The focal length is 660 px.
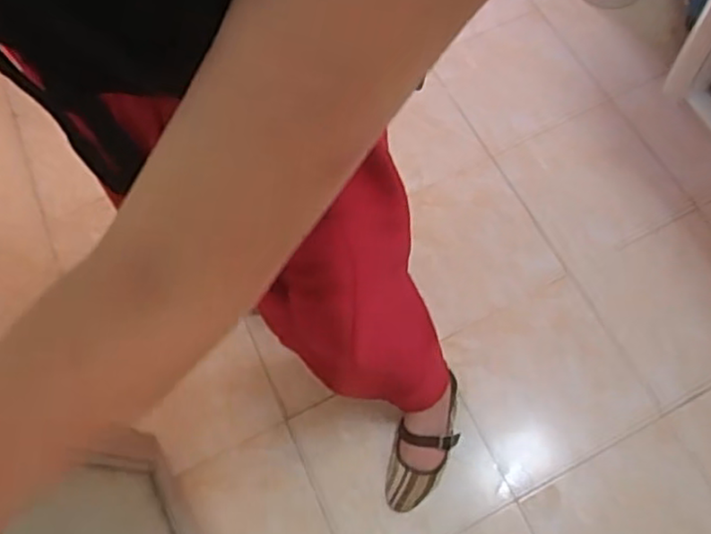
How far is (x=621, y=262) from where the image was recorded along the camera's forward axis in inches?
49.23

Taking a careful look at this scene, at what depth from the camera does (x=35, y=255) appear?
130.5 centimetres

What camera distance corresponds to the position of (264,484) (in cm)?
119.2

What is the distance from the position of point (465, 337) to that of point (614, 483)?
34.7 cm

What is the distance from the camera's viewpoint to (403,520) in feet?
3.750

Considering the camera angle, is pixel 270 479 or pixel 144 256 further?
pixel 270 479

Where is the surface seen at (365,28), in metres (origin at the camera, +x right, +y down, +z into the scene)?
(0.003, -0.072, 0.195)

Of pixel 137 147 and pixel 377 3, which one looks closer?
pixel 377 3

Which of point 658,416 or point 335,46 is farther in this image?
point 658,416

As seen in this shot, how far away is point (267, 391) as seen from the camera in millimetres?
1242

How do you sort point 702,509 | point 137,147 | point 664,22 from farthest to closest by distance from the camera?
point 664,22, point 702,509, point 137,147

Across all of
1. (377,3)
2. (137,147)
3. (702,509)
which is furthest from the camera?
(702,509)

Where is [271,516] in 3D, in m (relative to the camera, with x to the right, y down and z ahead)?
(-0.140, 0.420, 1.169)

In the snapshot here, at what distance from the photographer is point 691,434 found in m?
1.159

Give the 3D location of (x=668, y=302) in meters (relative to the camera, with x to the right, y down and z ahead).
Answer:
(0.576, 0.065, 1.188)

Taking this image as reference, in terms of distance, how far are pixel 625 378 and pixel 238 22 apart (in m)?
1.106

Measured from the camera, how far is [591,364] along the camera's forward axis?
1.187 metres

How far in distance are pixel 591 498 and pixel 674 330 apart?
335mm

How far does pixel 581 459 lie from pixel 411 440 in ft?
0.959

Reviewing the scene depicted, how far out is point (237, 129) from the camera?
0.237 metres

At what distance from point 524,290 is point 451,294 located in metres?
0.141

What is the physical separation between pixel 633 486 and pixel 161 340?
40.85 inches

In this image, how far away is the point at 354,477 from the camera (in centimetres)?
118.1
